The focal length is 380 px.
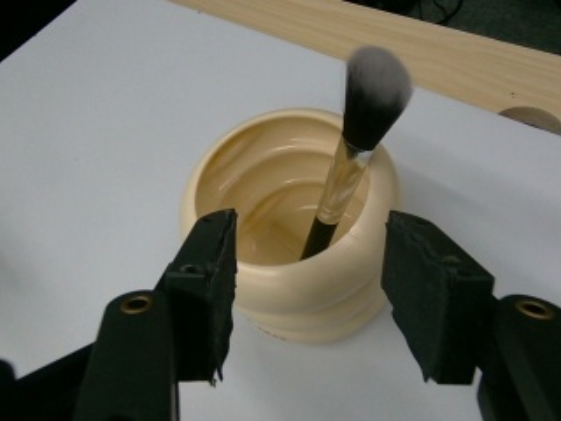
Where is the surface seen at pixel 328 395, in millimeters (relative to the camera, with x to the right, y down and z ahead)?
(26, 102, 210)

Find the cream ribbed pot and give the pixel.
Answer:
(288,264)

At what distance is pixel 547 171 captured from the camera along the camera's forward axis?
0.803ft

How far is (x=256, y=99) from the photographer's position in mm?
338

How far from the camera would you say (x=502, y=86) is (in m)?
0.31

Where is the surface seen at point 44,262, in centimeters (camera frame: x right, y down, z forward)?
(-19.1, 4.2, 30.4)

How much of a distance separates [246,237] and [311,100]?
145 millimetres

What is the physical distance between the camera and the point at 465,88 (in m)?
0.32

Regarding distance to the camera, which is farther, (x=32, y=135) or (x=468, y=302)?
(x=32, y=135)

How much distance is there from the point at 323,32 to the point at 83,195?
0.930 feet

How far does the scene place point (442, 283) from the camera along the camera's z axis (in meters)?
0.07

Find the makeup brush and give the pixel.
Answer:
(358, 148)

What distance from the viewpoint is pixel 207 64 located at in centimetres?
37.7

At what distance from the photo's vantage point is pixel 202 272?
7.7 cm

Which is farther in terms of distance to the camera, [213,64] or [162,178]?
[213,64]

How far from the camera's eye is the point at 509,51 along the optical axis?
326 millimetres

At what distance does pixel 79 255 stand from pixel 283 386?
0.19m

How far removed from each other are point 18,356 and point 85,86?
27.9 cm

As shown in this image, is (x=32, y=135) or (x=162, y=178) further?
(x=32, y=135)
